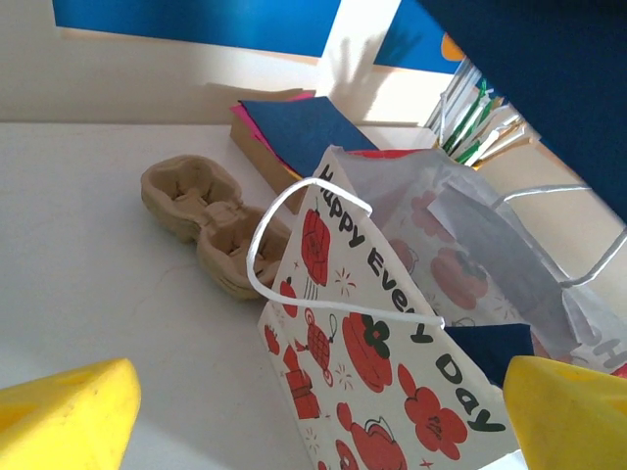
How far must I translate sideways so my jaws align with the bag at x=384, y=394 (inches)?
Right 1.7in

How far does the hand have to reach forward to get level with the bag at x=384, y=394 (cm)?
Approx. 10.9cm

